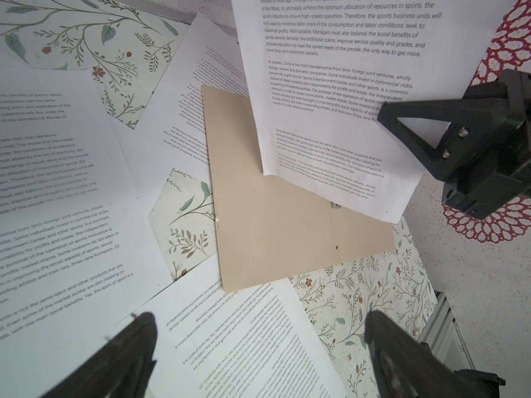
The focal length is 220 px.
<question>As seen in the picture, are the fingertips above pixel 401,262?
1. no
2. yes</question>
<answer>1.</answer>
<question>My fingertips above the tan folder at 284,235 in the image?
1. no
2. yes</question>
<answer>1.</answer>
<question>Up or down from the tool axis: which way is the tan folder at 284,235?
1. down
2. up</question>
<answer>1.</answer>
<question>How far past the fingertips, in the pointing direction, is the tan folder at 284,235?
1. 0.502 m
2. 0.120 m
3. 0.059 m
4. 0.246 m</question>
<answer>4.</answer>
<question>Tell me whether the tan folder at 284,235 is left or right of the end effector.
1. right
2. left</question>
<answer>1.</answer>
